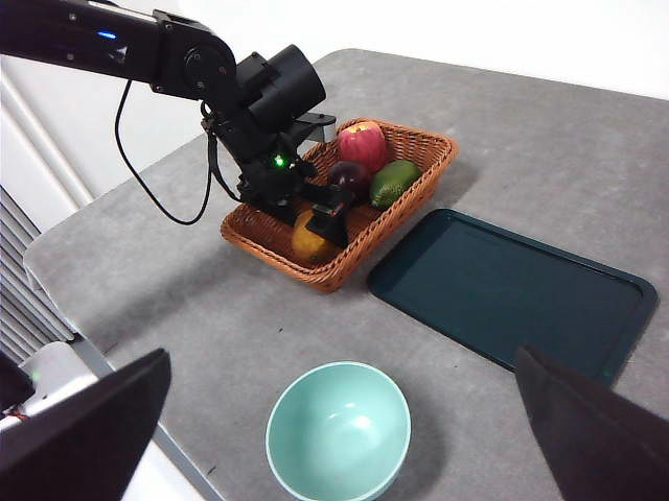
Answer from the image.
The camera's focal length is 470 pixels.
Can you tell me which is farther away, the red apple at column 362, row 141 or point column 172, row 447?

The red apple at column 362, row 141

Please tell me the depth of the dark grey matte desk at column 188, row 314 as seen from the camera. Report lengths in centimeters.

58.3 centimetres

Tell me the distance from the viewpoint to point column 223, row 192. Report lengths in centimeters.

75.4 centimetres

I want to know how far point column 408, row 145 is from the camera. Report lengths in centimeters.

66.4 centimetres

Which is further off, point column 75, row 186 or point column 277, row 337?

Point column 75, row 186

